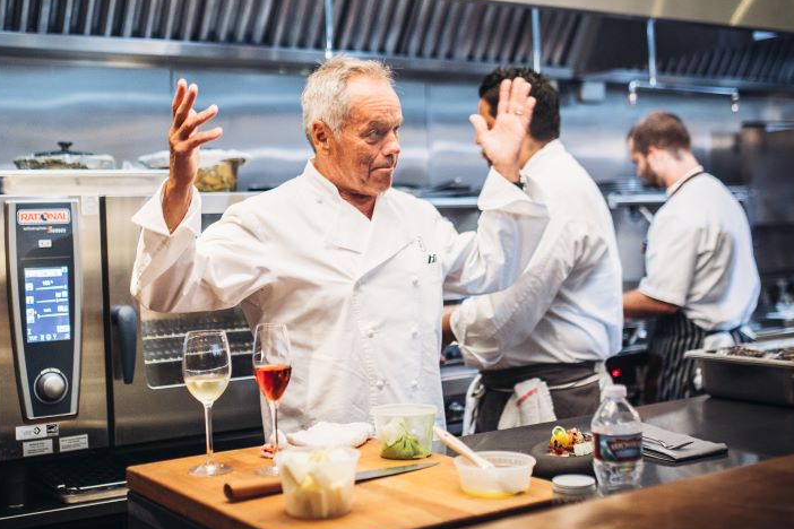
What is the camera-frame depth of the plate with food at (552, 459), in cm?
183.4
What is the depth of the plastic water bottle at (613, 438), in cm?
163.8
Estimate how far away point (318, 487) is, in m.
1.444
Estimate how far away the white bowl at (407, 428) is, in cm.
180.3
